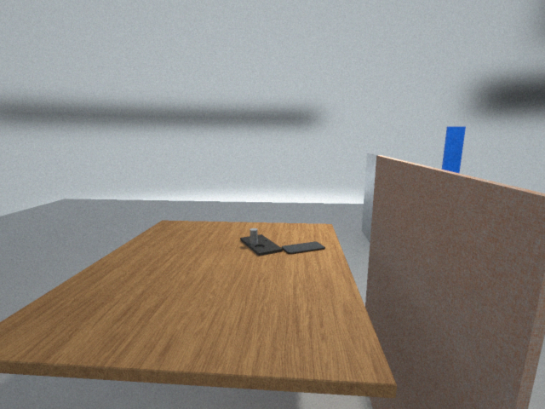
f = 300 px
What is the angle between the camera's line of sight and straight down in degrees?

77 degrees.

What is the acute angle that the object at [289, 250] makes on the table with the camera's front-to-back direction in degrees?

69 degrees.

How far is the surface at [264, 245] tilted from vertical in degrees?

87 degrees.

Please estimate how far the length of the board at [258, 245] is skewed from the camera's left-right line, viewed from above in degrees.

63 degrees.

